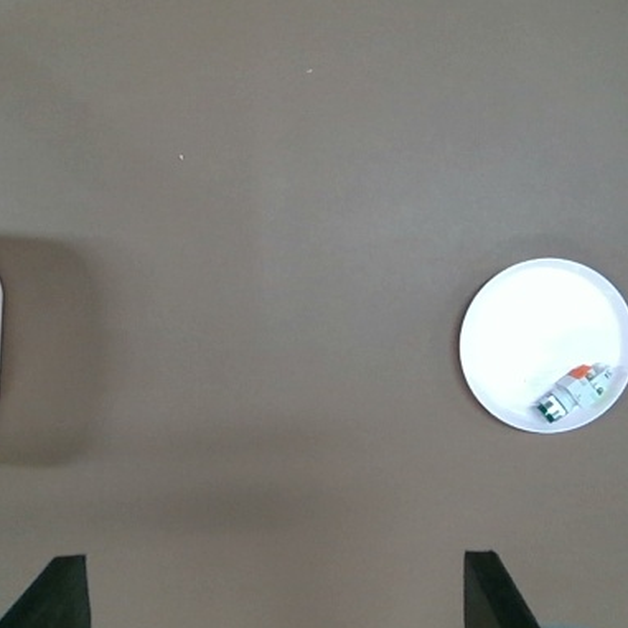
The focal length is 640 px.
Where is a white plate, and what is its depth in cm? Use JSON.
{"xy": [548, 317], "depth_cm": 68.3}
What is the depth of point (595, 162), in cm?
67.9
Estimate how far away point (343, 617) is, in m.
0.713
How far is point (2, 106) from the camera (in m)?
0.706
